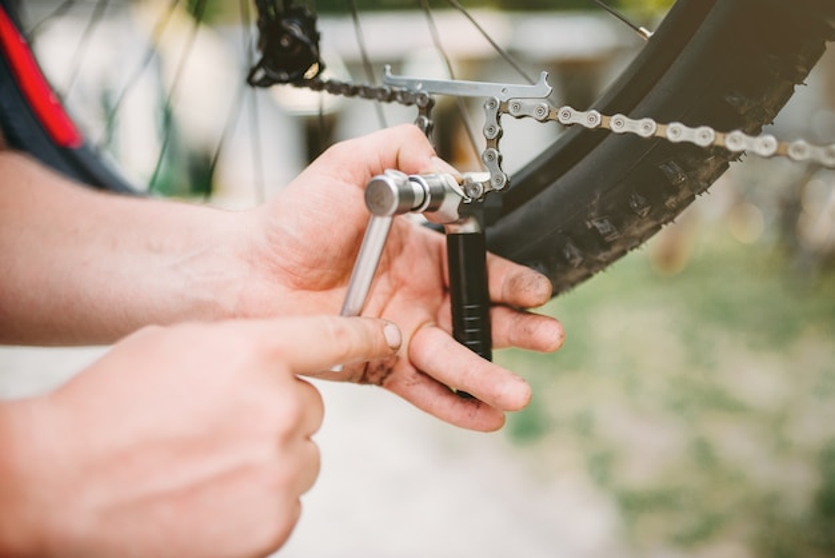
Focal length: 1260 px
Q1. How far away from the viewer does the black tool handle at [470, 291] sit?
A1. approx. 23.1 in

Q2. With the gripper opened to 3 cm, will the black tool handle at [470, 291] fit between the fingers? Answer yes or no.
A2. yes

